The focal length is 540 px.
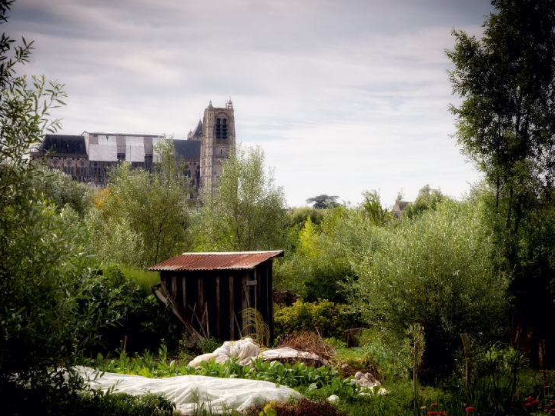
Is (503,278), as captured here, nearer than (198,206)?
Yes

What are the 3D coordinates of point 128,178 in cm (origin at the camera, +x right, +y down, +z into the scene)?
(-900, -177, 3262)

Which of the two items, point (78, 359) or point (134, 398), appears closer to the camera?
point (78, 359)

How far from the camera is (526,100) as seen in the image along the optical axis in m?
15.9

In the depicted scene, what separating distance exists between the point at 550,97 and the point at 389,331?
9010 millimetres

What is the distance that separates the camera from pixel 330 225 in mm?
40549

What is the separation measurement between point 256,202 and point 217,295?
48.2ft

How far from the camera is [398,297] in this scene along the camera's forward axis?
1233 centimetres

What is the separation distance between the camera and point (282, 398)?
29.2 feet

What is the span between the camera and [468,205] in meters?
19.5

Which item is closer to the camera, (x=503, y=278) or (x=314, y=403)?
(x=314, y=403)

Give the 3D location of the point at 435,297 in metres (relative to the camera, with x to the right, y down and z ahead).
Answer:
(3.50, 2.00, 12.10)

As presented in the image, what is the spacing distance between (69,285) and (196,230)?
26.7 meters

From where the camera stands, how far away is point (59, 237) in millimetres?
6509

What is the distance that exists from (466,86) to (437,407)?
34.1 ft

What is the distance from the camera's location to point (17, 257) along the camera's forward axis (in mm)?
6206

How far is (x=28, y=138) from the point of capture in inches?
256

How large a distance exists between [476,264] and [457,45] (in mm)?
7419

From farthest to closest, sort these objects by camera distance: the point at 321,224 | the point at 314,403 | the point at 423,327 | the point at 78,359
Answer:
1. the point at 321,224
2. the point at 423,327
3. the point at 314,403
4. the point at 78,359

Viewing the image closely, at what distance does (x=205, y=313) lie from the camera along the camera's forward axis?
1672 cm

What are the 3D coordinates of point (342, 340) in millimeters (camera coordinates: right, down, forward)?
(2394, 4849, 19884)

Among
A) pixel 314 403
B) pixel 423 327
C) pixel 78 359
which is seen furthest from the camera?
pixel 423 327

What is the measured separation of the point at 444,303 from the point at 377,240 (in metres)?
12.3
